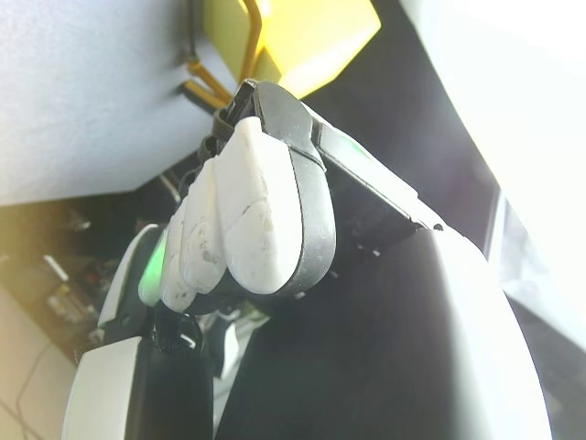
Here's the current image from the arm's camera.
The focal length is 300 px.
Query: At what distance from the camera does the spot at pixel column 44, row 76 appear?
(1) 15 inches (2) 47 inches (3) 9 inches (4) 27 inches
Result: (3)
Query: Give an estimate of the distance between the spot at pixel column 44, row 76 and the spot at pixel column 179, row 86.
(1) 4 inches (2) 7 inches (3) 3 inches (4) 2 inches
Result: (2)
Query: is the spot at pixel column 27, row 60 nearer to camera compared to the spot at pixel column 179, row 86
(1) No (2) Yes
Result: (2)
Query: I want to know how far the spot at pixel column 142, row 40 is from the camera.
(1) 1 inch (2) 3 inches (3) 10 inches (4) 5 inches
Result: (3)
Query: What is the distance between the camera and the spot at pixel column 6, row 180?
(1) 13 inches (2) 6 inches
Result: (1)
